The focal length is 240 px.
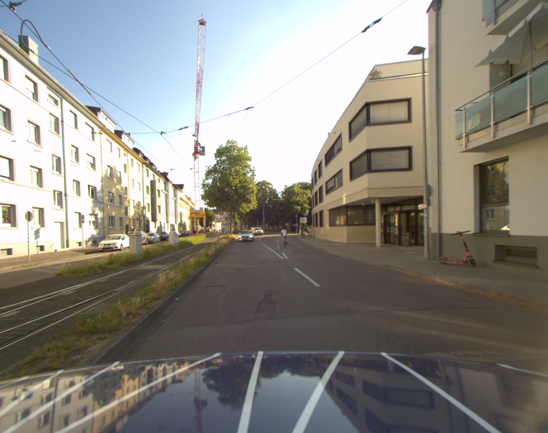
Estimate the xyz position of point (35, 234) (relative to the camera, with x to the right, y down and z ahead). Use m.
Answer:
(-16.89, 1.24, 15.86)

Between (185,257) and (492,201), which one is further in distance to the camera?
(185,257)

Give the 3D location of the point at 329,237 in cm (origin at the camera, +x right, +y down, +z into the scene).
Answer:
(593, 237, 2631)

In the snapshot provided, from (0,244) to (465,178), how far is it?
2357cm

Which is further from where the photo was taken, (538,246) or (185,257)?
(185,257)

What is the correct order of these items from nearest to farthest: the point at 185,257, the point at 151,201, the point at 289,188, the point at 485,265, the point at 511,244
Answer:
1. the point at 511,244
2. the point at 485,265
3. the point at 185,257
4. the point at 151,201
5. the point at 289,188

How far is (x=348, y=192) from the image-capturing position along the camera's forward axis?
19.4 m

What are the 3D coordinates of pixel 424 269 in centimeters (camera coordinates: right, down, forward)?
(487, 174, 797)

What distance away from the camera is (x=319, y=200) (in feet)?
105

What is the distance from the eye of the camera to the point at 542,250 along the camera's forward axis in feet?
22.0

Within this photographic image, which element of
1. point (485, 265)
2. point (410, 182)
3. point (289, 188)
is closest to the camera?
point (485, 265)

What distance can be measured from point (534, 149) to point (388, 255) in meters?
6.28

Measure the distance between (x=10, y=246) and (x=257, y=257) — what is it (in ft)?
51.1

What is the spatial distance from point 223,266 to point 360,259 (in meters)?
6.41

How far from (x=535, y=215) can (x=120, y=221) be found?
122ft

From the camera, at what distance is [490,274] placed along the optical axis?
273 inches

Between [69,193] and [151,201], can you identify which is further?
[151,201]

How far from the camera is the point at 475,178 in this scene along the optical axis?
8.63 m

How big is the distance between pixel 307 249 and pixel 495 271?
9588 mm

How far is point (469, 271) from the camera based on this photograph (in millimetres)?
7403

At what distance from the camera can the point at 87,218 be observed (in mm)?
22620

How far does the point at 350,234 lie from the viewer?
21.8 m

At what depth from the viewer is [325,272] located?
7.83m
